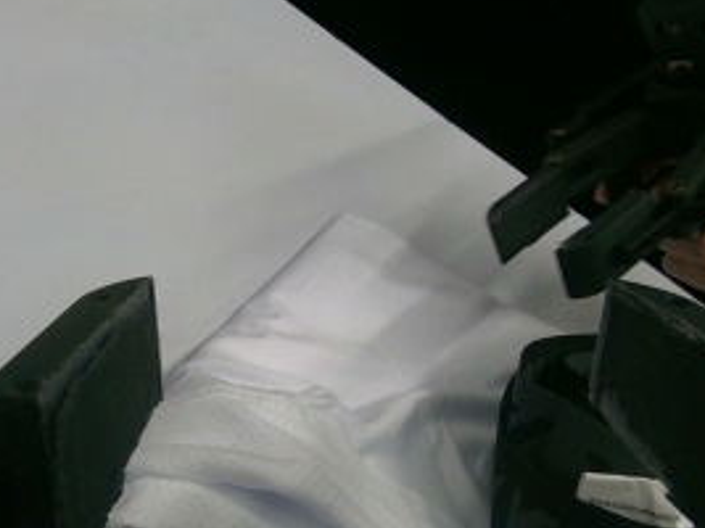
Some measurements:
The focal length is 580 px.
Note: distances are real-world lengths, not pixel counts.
**Question:** how far apart pixel (135, 125) and pixel (392, 106)
**Answer:** 216 millimeters

**Question:** How far from the camera would you say pixel (178, 341) is?
**Answer:** 196 millimeters

**Question:** How far back from the lens is pixel (537, 495)?
**Answer:** 174 millimeters

